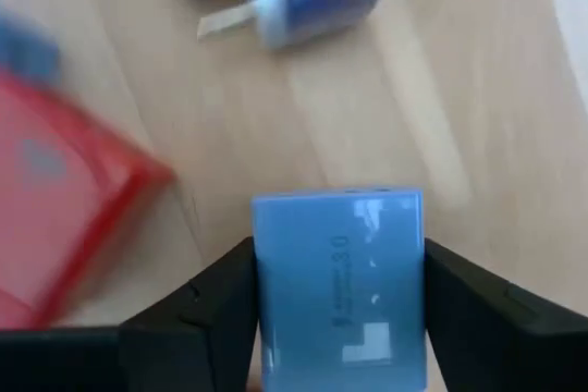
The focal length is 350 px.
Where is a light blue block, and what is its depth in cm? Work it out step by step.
Pixel: (338, 239)
Opposite edges: (259, 293), (422, 289)
Apparent span = √((422 − 259)² + (293 − 289)²) = 163 px
Physical span ≈ 4.1 cm
Distance from the camera = focal length × physical span ÷ apparent span = 350 × 4.1 ÷ 163 = 8.8 cm
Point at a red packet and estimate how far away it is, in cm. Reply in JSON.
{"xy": [60, 181], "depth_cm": 8.6}
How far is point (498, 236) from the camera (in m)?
0.124
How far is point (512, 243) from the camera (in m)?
0.125
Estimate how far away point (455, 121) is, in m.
0.121
